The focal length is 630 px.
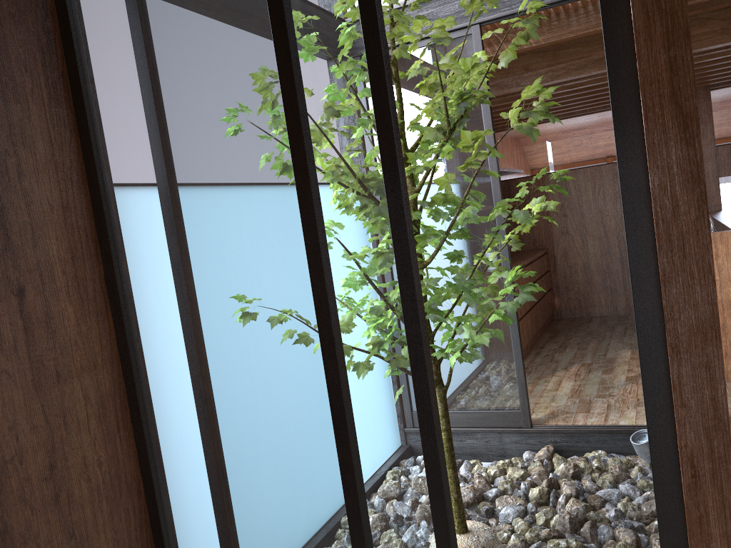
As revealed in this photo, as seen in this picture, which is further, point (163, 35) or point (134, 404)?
point (134, 404)

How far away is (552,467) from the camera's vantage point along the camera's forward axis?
3444mm

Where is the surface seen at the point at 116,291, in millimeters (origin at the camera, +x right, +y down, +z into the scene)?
(-798, 43, 1944)

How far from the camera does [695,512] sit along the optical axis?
1337 mm

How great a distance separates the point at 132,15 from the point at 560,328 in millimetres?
5256

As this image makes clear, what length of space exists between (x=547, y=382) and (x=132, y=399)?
321cm

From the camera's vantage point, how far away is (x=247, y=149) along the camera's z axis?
170 centimetres

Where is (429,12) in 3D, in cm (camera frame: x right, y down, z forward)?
(30, -148, 353)

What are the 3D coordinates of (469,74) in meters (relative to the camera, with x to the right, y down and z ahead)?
(0.35, -0.76, 2.36)

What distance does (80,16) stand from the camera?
1873 millimetres

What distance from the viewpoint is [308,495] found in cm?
178

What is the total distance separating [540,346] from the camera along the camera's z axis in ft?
18.4

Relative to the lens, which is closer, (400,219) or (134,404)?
(400,219)

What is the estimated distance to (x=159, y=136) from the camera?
5.96ft

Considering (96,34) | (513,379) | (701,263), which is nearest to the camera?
(701,263)

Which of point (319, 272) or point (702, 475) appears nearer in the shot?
point (702, 475)

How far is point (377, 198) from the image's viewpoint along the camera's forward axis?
162 centimetres

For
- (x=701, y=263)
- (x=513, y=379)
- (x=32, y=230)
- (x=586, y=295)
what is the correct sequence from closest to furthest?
(x=701, y=263) → (x=32, y=230) → (x=513, y=379) → (x=586, y=295)

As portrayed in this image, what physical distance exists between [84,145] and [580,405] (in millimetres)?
3149

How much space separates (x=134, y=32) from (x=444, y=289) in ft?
4.84

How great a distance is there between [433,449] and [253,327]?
1.95 ft

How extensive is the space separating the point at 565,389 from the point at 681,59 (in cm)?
331

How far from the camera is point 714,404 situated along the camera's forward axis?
4.24ft
